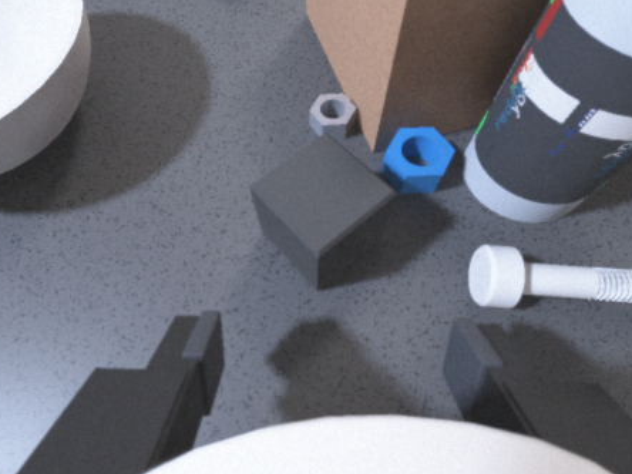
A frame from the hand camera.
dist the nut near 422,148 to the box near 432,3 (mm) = 65
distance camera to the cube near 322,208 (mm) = 126
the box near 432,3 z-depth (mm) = 121
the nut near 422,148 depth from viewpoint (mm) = 176
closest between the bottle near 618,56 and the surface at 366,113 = bottle near 618,56
